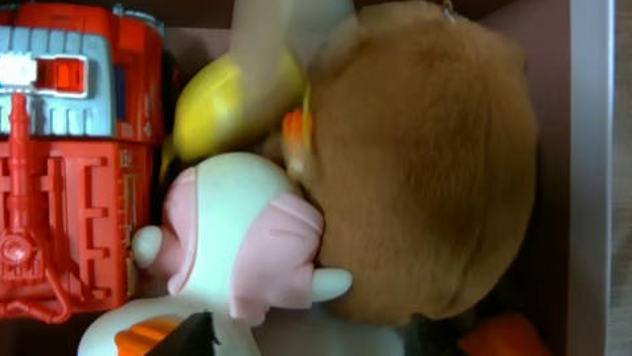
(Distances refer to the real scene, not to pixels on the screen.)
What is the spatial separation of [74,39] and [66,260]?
2.35 inches

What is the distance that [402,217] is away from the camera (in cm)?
12.2

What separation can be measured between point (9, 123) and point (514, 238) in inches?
5.61

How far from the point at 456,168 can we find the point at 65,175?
0.106m

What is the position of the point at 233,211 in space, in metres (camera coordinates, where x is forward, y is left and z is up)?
(0.130, 0.025, -0.010)

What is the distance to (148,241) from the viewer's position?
0.422 ft

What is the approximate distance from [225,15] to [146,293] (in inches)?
4.19

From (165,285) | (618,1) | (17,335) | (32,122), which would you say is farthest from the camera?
(618,1)

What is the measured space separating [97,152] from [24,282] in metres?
0.038

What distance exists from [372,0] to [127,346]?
0.419 ft

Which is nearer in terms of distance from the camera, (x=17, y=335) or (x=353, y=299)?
(x=353, y=299)

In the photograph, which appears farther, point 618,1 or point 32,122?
point 618,1

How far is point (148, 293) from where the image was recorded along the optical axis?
130 mm

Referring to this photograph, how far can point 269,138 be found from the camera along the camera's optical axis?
0.147 m

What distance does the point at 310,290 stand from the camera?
5.18 inches

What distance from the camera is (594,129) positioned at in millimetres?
120

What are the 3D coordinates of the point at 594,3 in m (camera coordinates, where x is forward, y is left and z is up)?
(0.115, -0.075, 0.047)

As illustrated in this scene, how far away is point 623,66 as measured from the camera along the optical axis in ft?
0.739

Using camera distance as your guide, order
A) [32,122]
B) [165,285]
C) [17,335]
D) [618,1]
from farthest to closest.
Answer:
[618,1], [17,335], [165,285], [32,122]

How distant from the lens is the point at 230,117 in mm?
137

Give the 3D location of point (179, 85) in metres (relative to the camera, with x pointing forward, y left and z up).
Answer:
(0.170, 0.054, 0.037)

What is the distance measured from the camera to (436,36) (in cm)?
12.3
